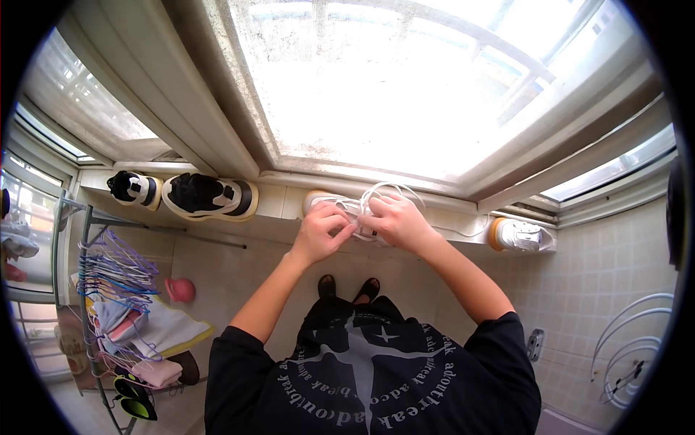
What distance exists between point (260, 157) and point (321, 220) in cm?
17.9

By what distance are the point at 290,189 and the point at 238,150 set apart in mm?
195

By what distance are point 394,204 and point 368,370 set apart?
287mm

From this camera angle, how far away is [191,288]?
4.432 ft

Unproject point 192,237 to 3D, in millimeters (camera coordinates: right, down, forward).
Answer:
(-1400, 237, 1767)

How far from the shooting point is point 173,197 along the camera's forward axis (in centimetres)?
46.2

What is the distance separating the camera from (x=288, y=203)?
547 millimetres

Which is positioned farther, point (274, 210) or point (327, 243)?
point (274, 210)

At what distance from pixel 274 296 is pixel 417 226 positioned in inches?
11.63

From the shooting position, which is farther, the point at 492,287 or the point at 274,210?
the point at 274,210

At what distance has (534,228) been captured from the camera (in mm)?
487

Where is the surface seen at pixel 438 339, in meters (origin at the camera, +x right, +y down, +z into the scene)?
(0.175, 0.230, 0.330)

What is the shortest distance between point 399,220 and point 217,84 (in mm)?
353

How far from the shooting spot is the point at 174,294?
1.237m

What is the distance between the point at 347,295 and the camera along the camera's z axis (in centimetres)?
155.2

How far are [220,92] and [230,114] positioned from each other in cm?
5.3

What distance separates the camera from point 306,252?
41.3 cm

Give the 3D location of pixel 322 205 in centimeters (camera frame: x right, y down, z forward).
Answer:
(-3.8, -1.5, 44.5)

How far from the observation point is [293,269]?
41.0cm

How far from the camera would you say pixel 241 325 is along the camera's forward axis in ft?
1.192
